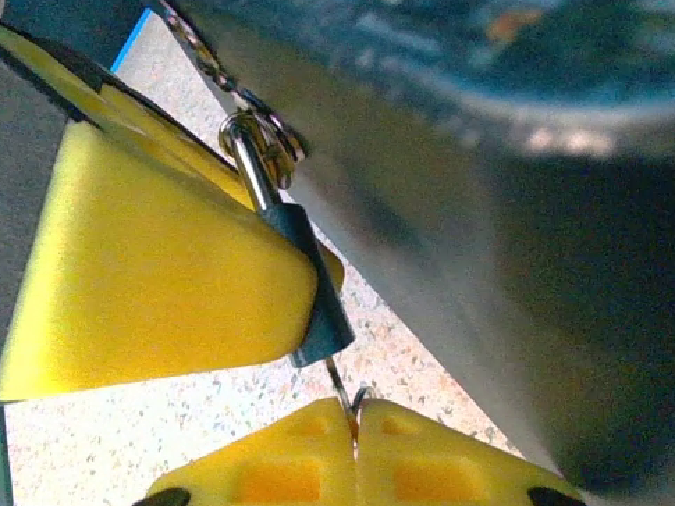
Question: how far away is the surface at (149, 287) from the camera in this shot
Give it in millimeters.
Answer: Approx. 65 millimeters.

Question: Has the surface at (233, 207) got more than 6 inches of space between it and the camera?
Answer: No.

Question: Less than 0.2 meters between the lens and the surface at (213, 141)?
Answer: No.

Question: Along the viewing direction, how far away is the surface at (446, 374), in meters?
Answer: Approx. 0.154 meters.

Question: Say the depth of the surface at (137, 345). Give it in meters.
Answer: Approx. 0.065 meters.

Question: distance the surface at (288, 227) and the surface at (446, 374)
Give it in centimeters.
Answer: Approx. 9.0 centimeters.

